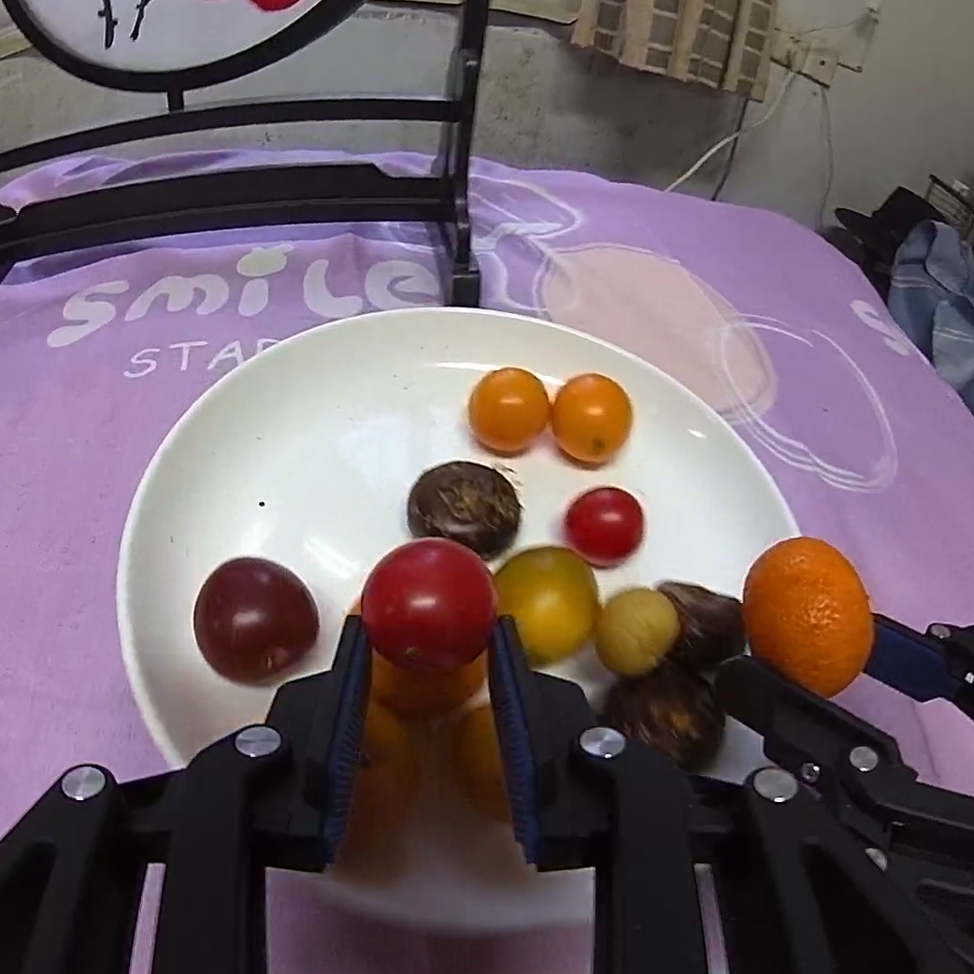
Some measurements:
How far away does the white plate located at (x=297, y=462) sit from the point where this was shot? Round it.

The depth is 0.24 meters.

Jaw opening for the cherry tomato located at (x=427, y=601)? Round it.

The cherry tomato located at (x=427, y=601): about 0.03 meters.

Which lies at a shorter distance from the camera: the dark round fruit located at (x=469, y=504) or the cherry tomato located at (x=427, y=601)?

The cherry tomato is nearer.

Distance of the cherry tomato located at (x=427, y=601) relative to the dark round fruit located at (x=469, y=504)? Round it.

0.10 meters or so.

